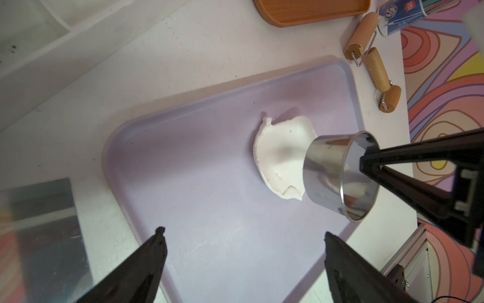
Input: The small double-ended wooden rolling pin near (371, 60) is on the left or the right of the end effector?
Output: right
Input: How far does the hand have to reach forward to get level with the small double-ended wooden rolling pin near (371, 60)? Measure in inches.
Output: 12.1
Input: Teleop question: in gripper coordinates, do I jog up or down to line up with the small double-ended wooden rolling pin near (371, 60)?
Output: up
